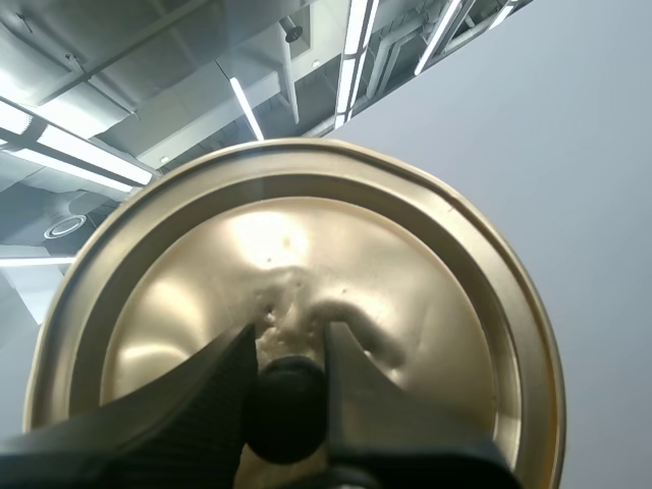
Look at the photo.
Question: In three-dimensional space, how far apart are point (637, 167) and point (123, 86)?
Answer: 100.1in

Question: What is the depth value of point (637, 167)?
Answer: 16.6in

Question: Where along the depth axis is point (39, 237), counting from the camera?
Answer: 102.4in

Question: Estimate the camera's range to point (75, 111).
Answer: 88.5in

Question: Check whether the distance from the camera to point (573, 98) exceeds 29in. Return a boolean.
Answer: False

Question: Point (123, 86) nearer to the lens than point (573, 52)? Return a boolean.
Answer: False

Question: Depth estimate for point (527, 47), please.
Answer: 18.1in

